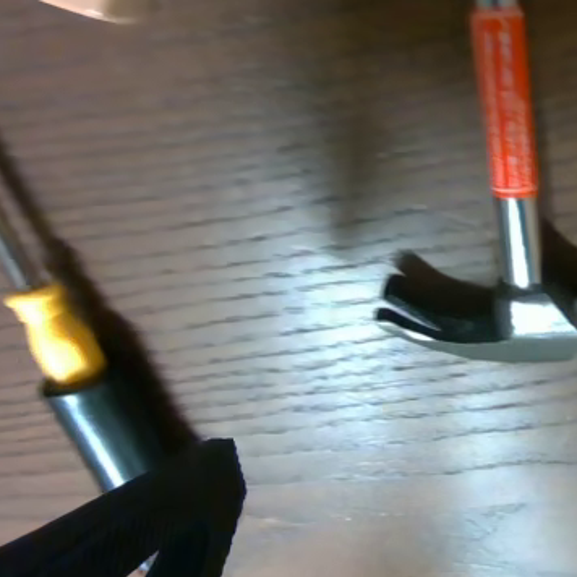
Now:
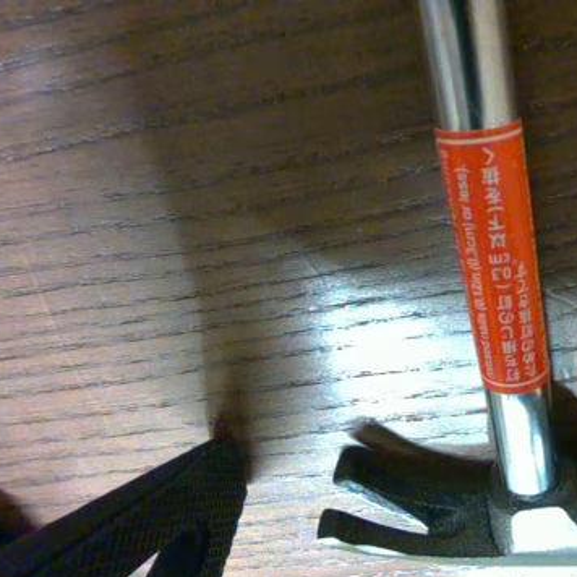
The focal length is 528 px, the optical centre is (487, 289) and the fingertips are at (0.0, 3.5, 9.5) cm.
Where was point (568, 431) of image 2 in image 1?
[551, 259]
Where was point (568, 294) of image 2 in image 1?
[550, 147]
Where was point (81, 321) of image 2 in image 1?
[209, 168]
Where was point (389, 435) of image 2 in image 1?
[423, 264]
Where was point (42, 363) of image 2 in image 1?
[173, 203]
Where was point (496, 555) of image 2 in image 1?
[501, 340]
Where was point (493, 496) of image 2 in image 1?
[498, 299]
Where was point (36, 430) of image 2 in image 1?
[158, 262]
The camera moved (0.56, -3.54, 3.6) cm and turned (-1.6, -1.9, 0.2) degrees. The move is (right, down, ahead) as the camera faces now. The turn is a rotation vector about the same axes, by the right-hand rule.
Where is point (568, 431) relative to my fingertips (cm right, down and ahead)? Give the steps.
Same point in image 1: (551, 259)
Lens distortion: small
Without the rotation = (551, 259) rotated by (1.6, 1.9, -0.2) degrees = (569, 244)
Parallax in y = 244 − 431 = -187 px
Pixels from centre = 244 − 289 = -45 px
Depth = (focal length × move down − pixels from centre × move ahead) / parallax = (528 × (-3.54) − (-45) × 3.6) / (-187) = (-1869.12 − (-162)) / (-187) = -1707.12 / (-187) = 9.1 cm
Right of the camera = (x − centre x) × depth / focal length = (568 − 487) × 9.1 / 528 = 1.4 cm
Down from the camera = (y − centre y) × depth / focal length = (431 − 289) × 9.1 / 528 = 2.4 cm
Offset = (right, down, depth) − fingertips = (1.4, 2.4, 9.1) − (0.0, 3.5, 9.5) = (1.4, -1.1, -0.4) cm
Would the fingertips close on that exact spot? maybe
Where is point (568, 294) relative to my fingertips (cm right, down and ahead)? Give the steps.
Same point in image 1: (550, 147)
Lens distortion: small
Without the rotation = (550, 147) rotated by (1.6, 1.9, -0.2) degrees = (568, 130)
Parallax in y = 130 − 294 = -164 px
Pixels from centre = 130 − 289 = -159 px
Depth = (focal length × move down − pixels from centre × move ahead) / parallax = (528 × (-3.54) − (-159) × 3.6) / (-164) = (-1869.12 − (-572.4)) / (-164) = -1296.72 / (-164) = 7.9 cm
Right of the camera = (x − centre x) × depth / focal length = (568 − 487) × 7.9 / 528 = 1.2 cm
Down from the camera = (y − centre y) × depth / focal length = (294 − 289) × 7.9 / 528 = 0.1 cm
Offset = (right, down, depth) − fingertips = (1.2, 0.1, 7.9) − (0.0, 3.5, 9.5) = (1.2, -3.4, -1.6) cm
Would the fingertips close on that exact spot? no
